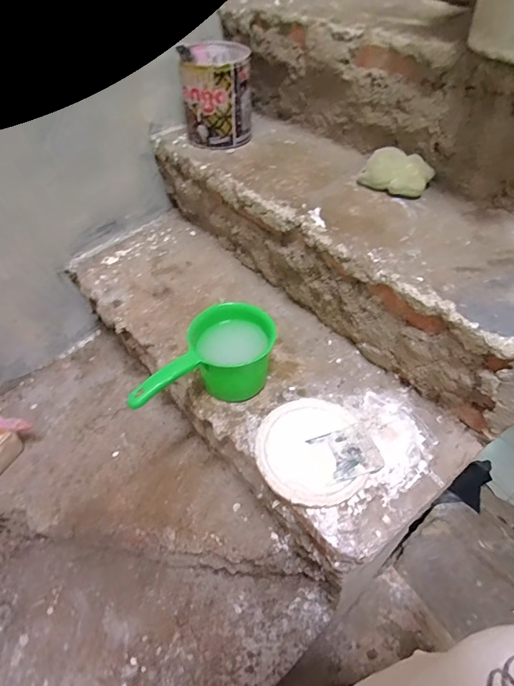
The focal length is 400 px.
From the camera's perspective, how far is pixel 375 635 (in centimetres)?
97.0

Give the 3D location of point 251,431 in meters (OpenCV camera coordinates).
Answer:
(-0.009, 0.142, 0.649)

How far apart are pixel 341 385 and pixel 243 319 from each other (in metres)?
0.206

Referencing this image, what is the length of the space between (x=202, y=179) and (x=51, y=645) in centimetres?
96.9

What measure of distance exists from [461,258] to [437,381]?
0.184 metres

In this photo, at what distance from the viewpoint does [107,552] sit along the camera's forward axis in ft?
2.904

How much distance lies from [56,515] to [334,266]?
69.9 centimetres

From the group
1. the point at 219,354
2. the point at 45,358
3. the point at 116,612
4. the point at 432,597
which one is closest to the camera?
the point at 219,354

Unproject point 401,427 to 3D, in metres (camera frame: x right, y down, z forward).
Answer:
(0.230, 0.134, 0.642)

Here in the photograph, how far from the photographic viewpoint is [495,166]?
2.040 ft

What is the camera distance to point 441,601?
3.766 ft

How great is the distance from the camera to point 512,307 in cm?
52.1

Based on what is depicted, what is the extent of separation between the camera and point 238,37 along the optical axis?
823mm

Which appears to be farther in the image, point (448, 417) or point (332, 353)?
point (332, 353)

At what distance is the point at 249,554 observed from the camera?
724 millimetres

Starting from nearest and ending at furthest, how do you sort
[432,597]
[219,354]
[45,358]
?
[219,354]
[45,358]
[432,597]

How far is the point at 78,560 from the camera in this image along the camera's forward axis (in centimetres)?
88.6

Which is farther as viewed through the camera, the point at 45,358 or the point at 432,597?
the point at 432,597

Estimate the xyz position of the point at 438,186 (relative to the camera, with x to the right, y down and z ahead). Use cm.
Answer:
(32.2, -27.8, 71.8)

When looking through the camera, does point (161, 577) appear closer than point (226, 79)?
No

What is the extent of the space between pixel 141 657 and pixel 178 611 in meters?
0.098

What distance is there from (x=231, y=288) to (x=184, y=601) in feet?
2.152

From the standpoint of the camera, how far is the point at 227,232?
2.868 feet
